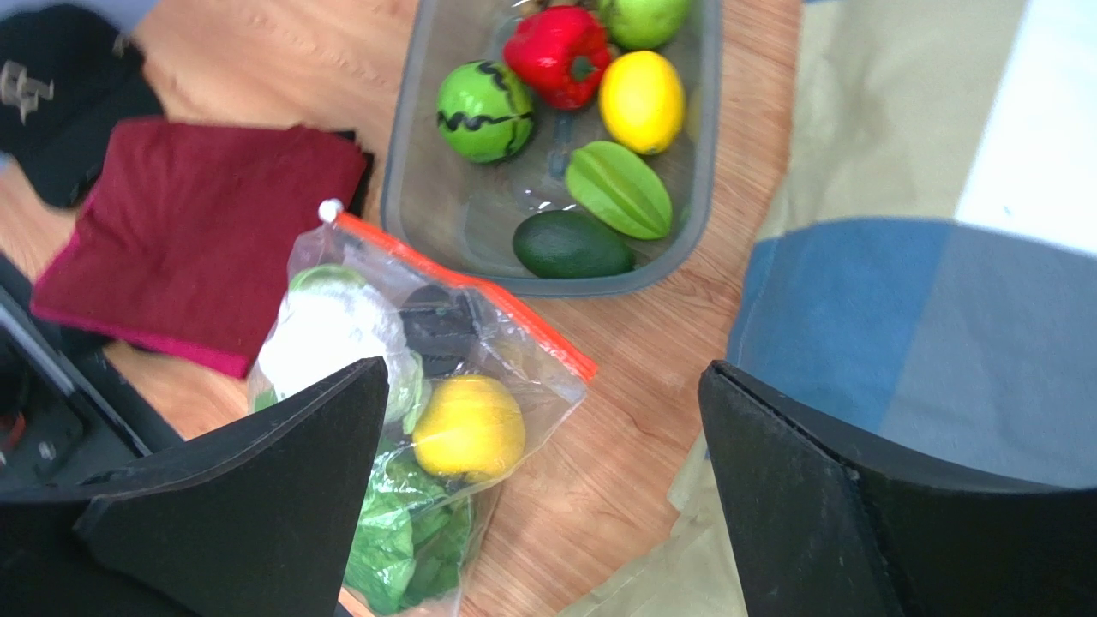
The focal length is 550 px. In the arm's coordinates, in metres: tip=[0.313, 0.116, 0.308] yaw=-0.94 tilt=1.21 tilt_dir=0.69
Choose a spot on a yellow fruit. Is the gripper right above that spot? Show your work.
Yellow fruit: pixel (470, 427)
Spot straight below the gripper: (604, 447)
Offset right in the picture ≈ -0.082 m
Offset up in the picture ≈ 0.009 m
Picture right, in the arm's axes = (cos(yaw), sin(yaw)) = (cos(-0.94), sin(-0.94)) = (0.590, -0.808)
Picture up, in the arm's axes = (-sin(yaw), cos(yaw)) = (0.808, 0.590)
Move = offset right * picture right + offset up * picture up = -0.082 * (0.590, -0.808) + 0.009 * (0.808, 0.590) = (-0.041, 0.072) m
Goal = tip + move = (0.313, 0.116) + (-0.041, 0.072) = (0.272, 0.188) m
Distance to move = sqrt((-0.041)^2 + 0.072^2) = 0.083 m
Lined up (within 0.02 m)? 0.083 >= 0.02, so no
